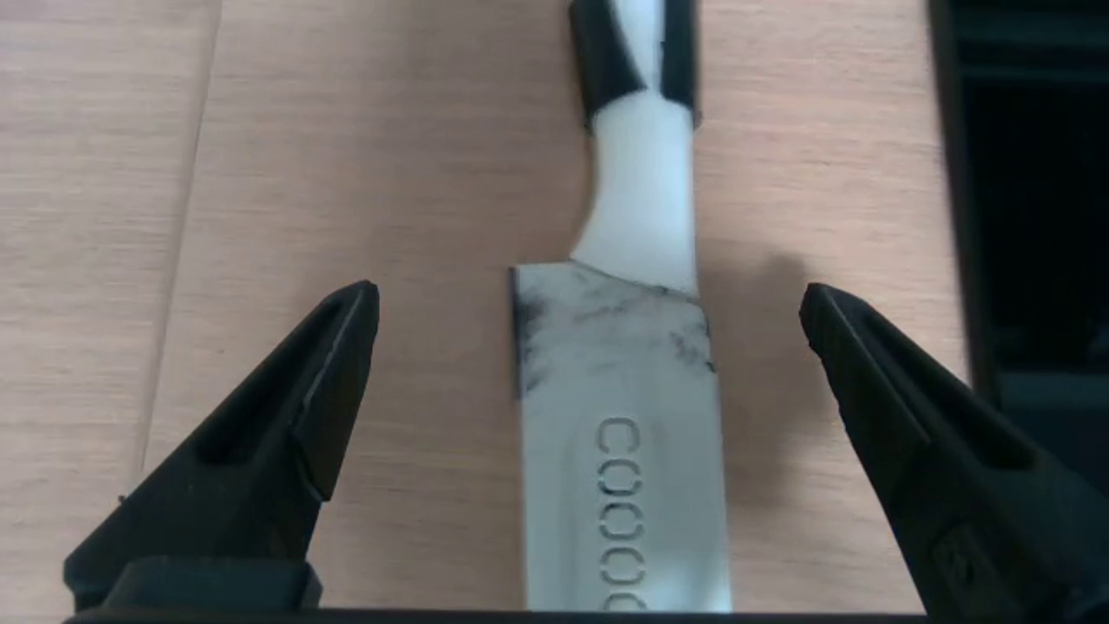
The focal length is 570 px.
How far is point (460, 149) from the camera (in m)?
0.157
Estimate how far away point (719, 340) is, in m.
0.145
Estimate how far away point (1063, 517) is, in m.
0.067
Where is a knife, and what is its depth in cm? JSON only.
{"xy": [626, 519], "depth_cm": 12.3}
